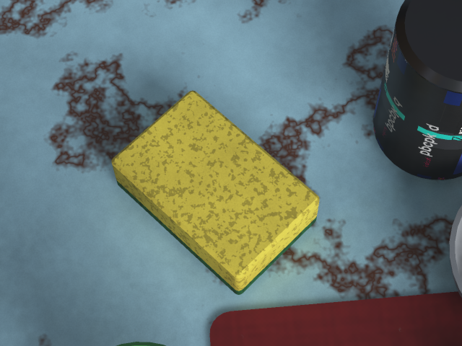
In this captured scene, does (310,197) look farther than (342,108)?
No

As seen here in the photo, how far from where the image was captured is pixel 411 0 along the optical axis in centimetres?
52.0

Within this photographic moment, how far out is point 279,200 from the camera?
55.8 centimetres

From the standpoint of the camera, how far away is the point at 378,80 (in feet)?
2.055

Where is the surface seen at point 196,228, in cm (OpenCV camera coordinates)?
(-1.9, 3.1, 55.1)

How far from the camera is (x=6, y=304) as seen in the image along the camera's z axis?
1.856 ft

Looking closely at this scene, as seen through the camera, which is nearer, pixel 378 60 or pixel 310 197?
pixel 310 197

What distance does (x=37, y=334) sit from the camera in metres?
0.558

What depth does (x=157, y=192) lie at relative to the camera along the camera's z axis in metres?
0.561

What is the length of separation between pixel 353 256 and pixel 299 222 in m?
0.043

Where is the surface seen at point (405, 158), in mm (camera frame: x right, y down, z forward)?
(102, -9, 581)

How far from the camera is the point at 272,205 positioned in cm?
55.6

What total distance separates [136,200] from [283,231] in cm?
9.4

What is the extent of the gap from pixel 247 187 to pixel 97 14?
173 mm

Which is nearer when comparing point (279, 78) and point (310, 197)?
point (310, 197)

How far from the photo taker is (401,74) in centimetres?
52.2

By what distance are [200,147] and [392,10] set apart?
0.171m

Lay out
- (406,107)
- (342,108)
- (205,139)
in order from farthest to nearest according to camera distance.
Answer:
(342,108), (205,139), (406,107)

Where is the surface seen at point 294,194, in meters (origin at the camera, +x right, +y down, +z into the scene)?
(0.036, 0.012, 0.559)

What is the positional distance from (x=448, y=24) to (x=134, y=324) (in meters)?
0.237

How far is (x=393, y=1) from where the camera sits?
65.2 cm

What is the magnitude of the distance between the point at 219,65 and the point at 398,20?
14.9cm

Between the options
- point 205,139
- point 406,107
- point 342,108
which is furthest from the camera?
point 342,108
